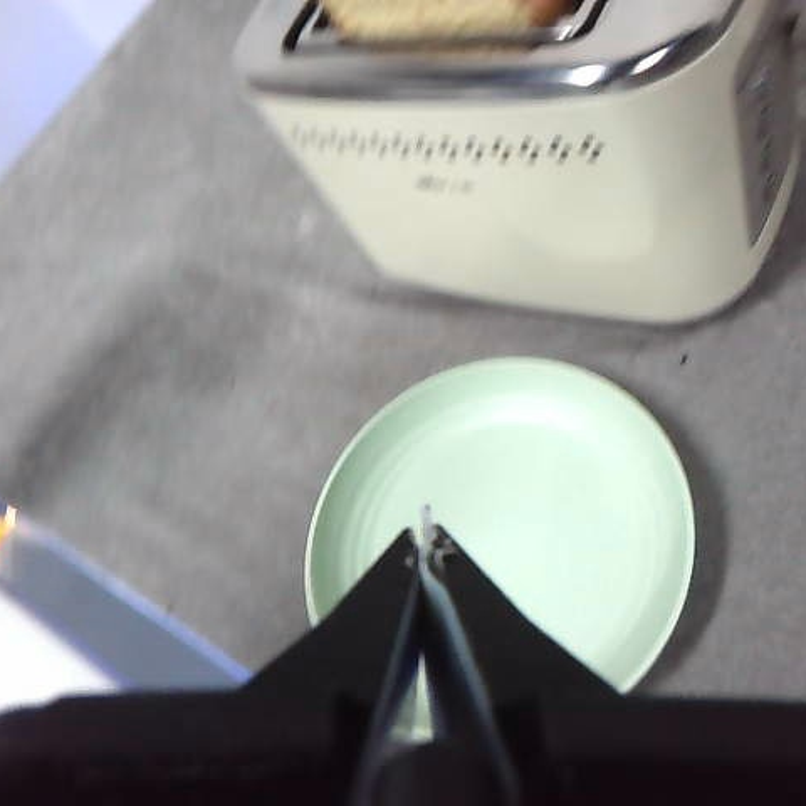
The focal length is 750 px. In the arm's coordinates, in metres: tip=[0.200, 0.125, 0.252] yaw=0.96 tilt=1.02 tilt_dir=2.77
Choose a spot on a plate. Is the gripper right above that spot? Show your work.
Plate: at (546, 487)
Spot straight below the gripper: (621, 770)
Gap right in the image ≈ -0.019 m
Gap up in the image ≈ 0.135 m
Image right, in the arm's axes = (cos(yaw), sin(yaw)) = (cos(0.96), sin(0.96)) = (0.574, 0.819)
Image up, in the arm's axes = (-sin(yaw), cos(yaw)) = (-0.819, 0.574)
Move = gap right · image right + gap up · image up = -0.019 · (0.574, 0.819) + 0.135 · (-0.819, 0.574) = (-0.121, 0.062) m
Target = tip + move = (0.200, 0.125) + (-0.121, 0.062) = (0.079, 0.187) m
Length of the move = √((-0.121)² + 0.062²) = 0.136 m
Lined up (within 0.02 m)? 0.136 ≥ 0.02, so no
